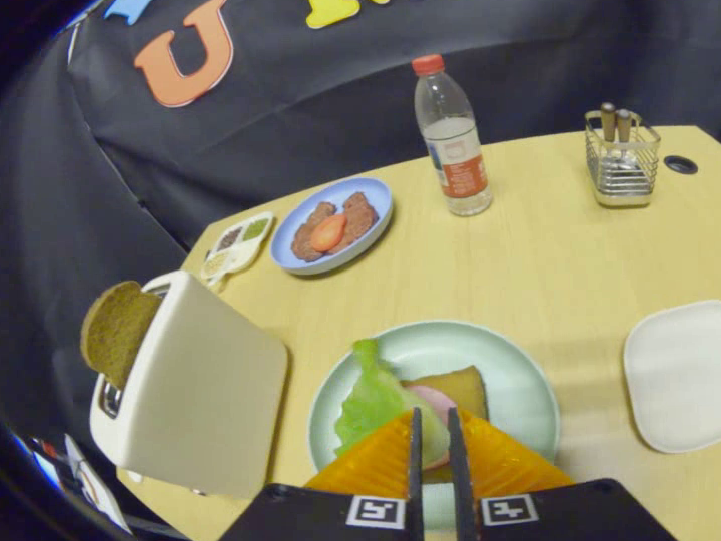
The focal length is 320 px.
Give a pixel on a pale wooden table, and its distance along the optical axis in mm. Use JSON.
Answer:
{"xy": [587, 255], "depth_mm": 278}

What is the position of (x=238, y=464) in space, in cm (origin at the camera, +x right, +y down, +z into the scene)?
(-12.9, 20.1, 23.1)

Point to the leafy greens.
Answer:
(371,397)

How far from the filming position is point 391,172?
1.877 feet

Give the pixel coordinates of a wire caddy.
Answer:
(621,160)

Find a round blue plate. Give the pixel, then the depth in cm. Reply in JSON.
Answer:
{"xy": [375, 205], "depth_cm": 49.6}

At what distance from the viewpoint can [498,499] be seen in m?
0.058

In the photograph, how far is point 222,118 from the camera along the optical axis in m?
0.670

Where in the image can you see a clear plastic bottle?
(451, 150)

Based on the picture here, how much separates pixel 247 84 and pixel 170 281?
1.979 ft

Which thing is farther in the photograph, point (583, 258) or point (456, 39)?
point (456, 39)

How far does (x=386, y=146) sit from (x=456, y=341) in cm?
58.4

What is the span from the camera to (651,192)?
25.1 centimetres

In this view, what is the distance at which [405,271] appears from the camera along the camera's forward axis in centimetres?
39.0

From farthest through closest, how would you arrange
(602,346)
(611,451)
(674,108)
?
(674,108) > (602,346) > (611,451)

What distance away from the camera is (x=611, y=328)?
0.715 feet

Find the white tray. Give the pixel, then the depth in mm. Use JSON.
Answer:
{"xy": [697, 374], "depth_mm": 135}

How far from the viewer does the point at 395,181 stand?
0.545 metres

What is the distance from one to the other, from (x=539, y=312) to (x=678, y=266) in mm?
170

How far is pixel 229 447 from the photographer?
0.761ft

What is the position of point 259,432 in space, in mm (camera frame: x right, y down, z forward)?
(-111, 180, 272)

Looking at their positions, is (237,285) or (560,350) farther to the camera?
(237,285)

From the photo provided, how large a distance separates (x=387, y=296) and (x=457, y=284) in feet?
0.275
